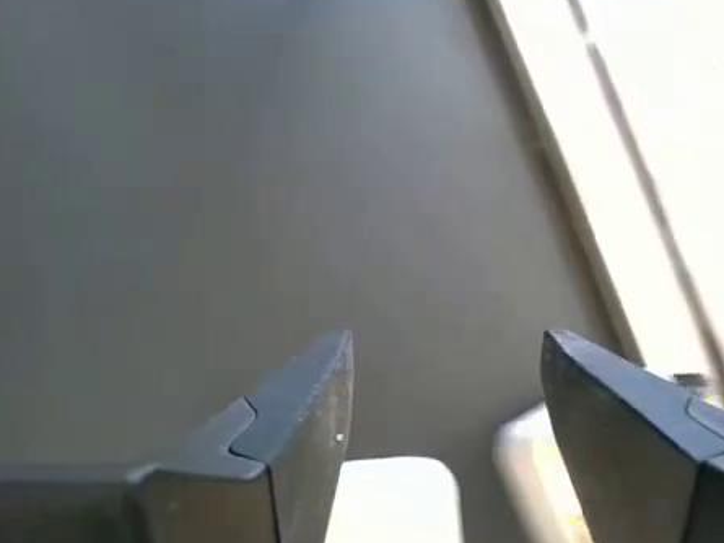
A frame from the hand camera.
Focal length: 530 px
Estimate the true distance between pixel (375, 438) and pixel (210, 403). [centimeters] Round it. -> roughly 13 centimeters
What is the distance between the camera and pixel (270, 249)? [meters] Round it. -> roughly 0.44 meters
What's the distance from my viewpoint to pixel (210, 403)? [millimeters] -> roughly 400 millimeters
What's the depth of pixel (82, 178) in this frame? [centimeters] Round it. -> roughly 41 centimeters
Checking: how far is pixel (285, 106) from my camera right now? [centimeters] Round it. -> roughly 47 centimeters
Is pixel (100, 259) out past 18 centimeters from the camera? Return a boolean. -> true
